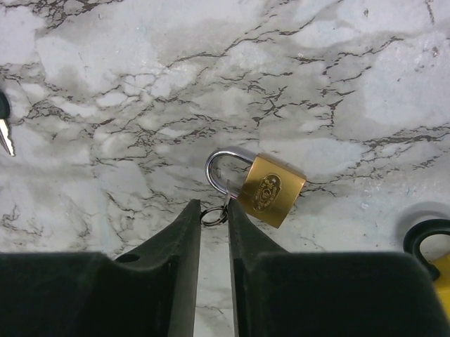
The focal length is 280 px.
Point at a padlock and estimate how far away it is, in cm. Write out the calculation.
Position in the image: (268, 194)
Endpoints: (209, 156), (293, 204)
Apparent size = √((293 - 209)² + (204 - 156)²) = 97 px
Physical size ≈ 5.9 cm
Depth = focal length · physical size / apparent size = 280 · 5.9 / 97 = 17.0 cm
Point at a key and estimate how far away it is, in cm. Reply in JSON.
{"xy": [5, 137], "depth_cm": 22.4}
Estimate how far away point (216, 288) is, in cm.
21.0
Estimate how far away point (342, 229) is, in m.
0.166
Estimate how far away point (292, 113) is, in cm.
15.4
